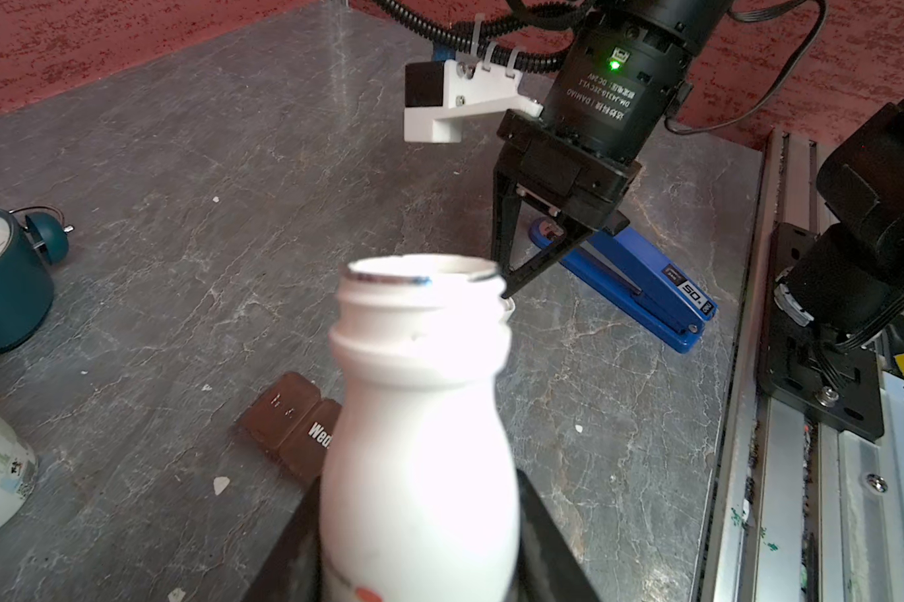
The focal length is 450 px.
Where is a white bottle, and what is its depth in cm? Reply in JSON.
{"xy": [419, 489], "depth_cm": 6.4}
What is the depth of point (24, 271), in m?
0.291
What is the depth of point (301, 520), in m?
0.079
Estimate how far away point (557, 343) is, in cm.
32.8
